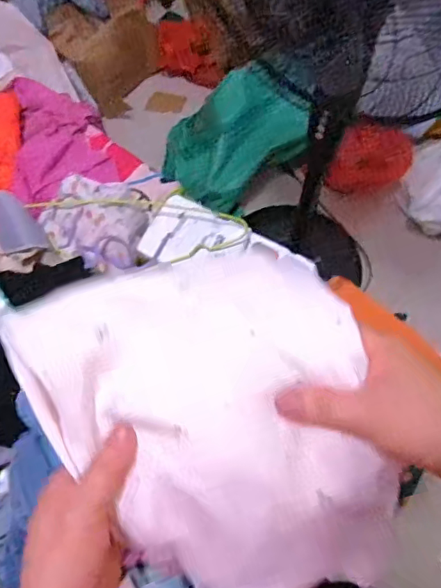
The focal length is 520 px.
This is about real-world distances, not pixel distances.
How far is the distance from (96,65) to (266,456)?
1.44 m

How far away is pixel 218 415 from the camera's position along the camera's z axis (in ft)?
0.96

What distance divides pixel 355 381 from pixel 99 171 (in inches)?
32.61

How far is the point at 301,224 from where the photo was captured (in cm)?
125.9

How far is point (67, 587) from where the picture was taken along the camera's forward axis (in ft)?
0.89

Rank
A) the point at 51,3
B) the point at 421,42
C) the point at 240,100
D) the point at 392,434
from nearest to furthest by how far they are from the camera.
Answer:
the point at 392,434 → the point at 421,42 → the point at 240,100 → the point at 51,3

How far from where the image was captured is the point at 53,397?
296mm

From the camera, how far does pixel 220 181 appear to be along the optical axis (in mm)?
1305

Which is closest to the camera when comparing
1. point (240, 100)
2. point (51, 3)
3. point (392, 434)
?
point (392, 434)

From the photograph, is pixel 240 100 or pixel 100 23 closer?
pixel 240 100

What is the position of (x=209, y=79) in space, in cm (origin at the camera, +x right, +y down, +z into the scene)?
(-3.4, -62.2, 149.7)

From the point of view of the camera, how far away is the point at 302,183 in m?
1.23

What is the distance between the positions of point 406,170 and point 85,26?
94.3 centimetres

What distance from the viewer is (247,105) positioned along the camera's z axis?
4.031 feet

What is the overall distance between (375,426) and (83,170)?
843 mm

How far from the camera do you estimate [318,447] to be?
303 mm

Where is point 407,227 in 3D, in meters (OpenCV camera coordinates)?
(0.489, -0.177, 1.394)

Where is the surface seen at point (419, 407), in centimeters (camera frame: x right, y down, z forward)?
(10.6, 6.1, 28.6)

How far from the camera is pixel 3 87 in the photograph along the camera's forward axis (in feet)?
3.56

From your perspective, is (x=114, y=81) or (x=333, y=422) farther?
(x=114, y=81)

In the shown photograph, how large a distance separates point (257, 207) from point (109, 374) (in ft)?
3.43

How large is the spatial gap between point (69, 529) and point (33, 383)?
0.267 feet

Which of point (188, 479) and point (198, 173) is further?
point (198, 173)
